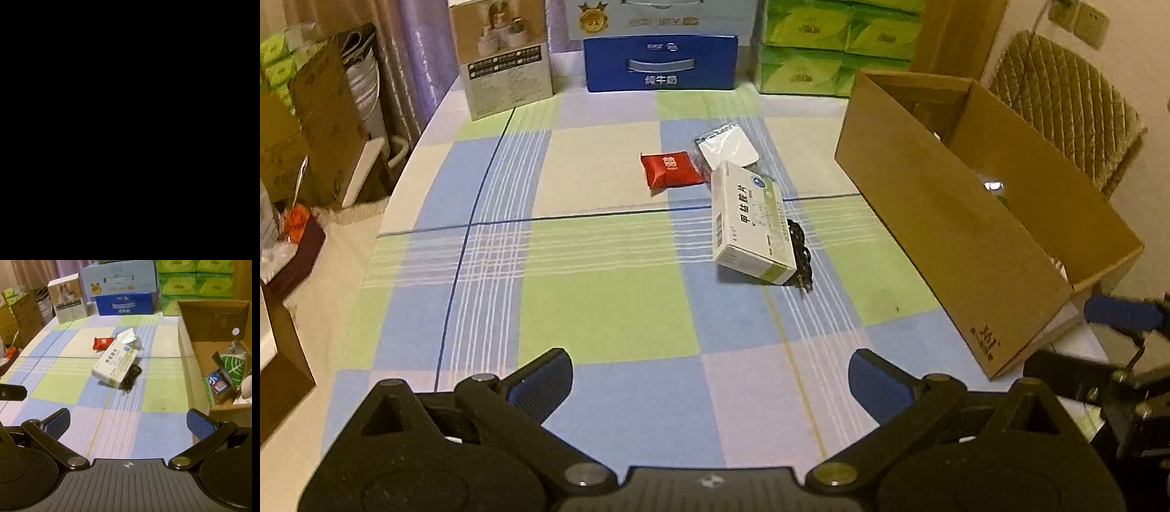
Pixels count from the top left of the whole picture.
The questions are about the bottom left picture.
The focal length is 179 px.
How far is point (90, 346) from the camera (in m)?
0.551
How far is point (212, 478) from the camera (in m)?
0.044
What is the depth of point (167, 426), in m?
0.304
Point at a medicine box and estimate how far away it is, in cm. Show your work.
Location: (116, 364)
Edge pixels: (101, 356), (128, 370)
Size in pixels = sqrt((128 - 101)**2 + (370 - 356)**2) = 30 px
Physical size ~ 7.0 cm
Depth = focal length * physical size / size in pixels = 179 * 7.0 / 30 = 41.8 cm
